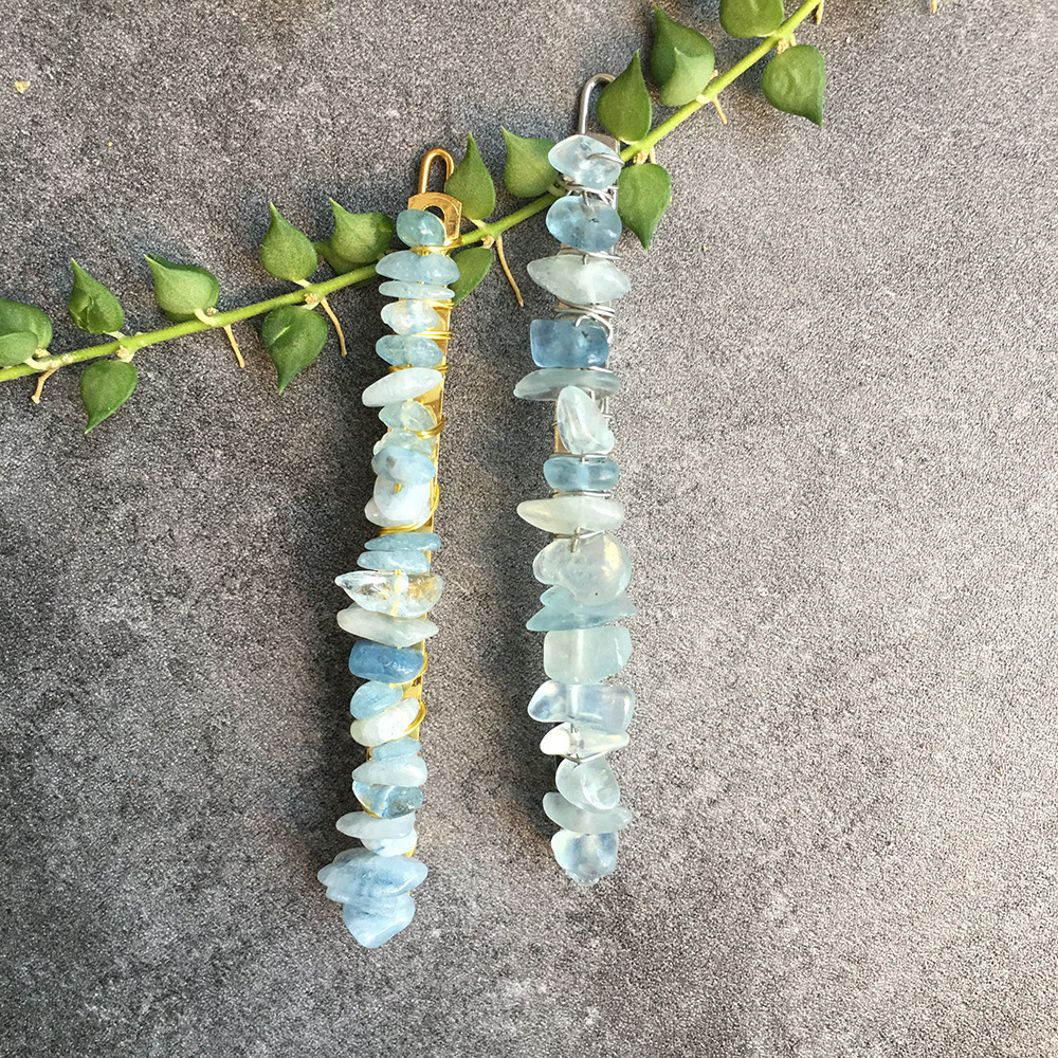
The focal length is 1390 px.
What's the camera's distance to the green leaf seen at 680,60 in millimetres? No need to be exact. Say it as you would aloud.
One hundred twenty-four millimetres

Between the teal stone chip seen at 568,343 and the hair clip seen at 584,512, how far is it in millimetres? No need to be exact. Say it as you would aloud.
Fifteen millimetres

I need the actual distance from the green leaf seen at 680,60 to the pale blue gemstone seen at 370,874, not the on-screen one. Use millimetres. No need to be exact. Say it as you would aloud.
Seventy-seven millimetres

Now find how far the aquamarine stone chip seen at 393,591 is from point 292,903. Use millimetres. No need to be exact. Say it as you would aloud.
Thirty-one millimetres

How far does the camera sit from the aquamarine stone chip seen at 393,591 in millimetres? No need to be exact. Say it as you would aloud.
One hundred twenty-two millimetres

